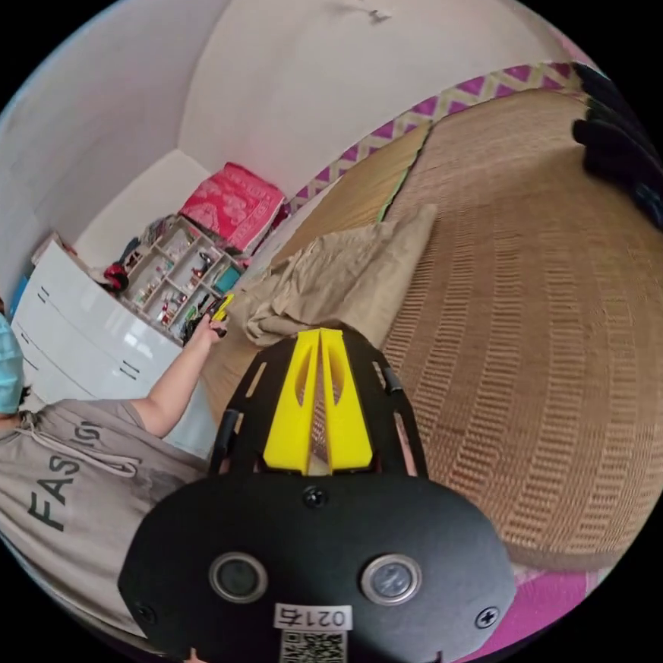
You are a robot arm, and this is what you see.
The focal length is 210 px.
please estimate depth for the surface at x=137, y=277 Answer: approximately 7.1 ft
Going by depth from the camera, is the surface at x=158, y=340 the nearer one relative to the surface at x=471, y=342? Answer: no
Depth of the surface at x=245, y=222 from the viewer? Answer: approximately 8.2 ft
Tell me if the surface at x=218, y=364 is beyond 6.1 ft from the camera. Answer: no
